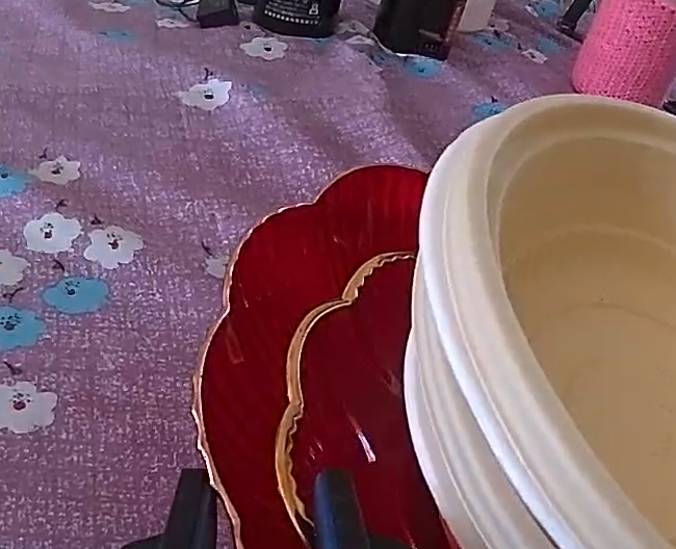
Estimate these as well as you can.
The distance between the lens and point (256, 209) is 25 cm.
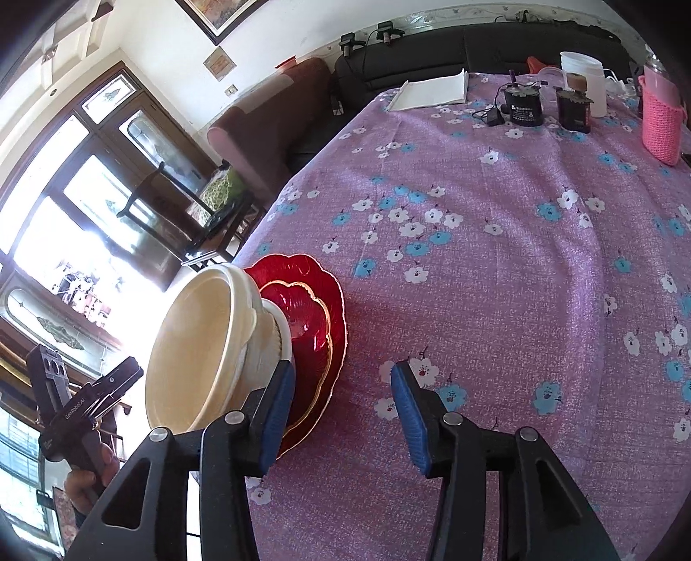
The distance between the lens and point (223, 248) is 121 cm.
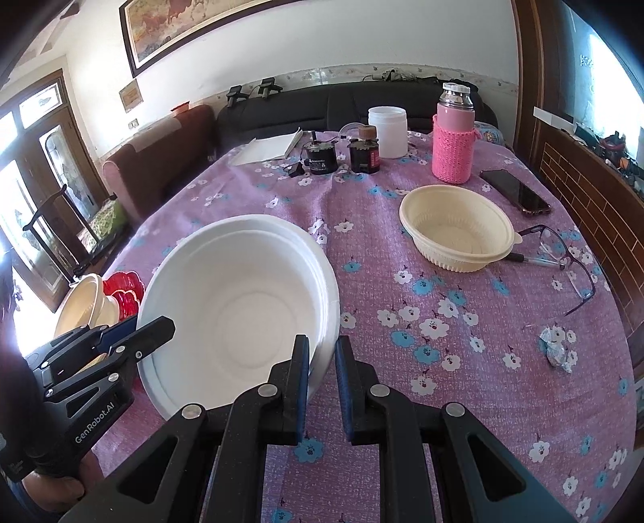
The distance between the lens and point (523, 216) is 29 cm.
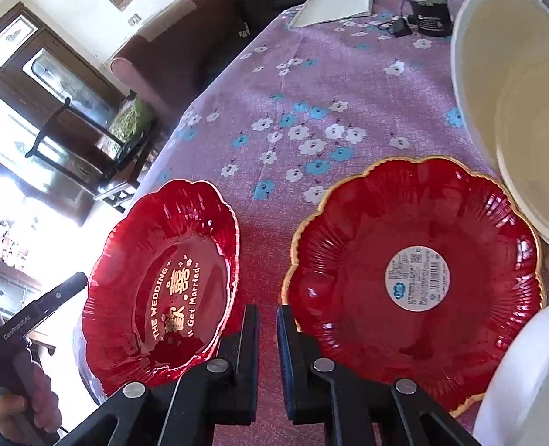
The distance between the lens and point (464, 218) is 15 cm.
